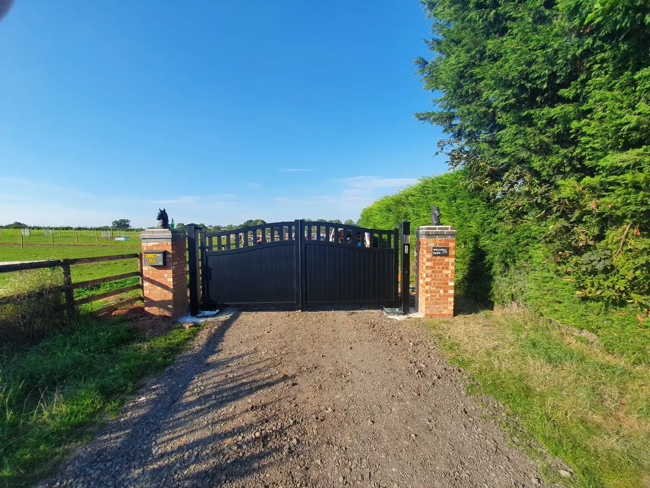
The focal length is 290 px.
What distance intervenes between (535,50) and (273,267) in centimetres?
585

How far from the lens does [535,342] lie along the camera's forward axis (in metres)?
3.86

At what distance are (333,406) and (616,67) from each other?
5378mm

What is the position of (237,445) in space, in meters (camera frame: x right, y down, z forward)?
(-0.66, 1.52, 2.16)

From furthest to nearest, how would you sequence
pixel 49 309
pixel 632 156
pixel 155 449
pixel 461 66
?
pixel 461 66 → pixel 49 309 → pixel 632 156 → pixel 155 449

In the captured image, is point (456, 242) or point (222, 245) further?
point (456, 242)

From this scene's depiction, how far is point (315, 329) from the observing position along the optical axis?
188 inches

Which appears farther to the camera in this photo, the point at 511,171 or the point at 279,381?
the point at 511,171

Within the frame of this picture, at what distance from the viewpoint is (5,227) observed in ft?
202

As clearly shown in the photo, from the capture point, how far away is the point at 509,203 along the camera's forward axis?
4.97 meters

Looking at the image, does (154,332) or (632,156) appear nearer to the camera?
(632,156)

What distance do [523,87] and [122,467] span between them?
720cm

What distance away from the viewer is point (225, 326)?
486 cm

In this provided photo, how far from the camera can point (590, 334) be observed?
3879 mm

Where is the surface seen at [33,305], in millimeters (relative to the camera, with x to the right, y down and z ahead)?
(-3769, 791, 3699)

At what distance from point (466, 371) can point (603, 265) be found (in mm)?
2009

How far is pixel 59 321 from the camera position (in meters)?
4.01

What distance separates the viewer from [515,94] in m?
5.11

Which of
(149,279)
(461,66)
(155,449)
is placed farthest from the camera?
(461,66)

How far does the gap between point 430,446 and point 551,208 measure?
3.95m

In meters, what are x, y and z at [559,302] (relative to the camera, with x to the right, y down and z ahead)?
(3.48, 0.87, 4.25)

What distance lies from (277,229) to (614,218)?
4940 millimetres

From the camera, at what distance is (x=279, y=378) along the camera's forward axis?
3188mm
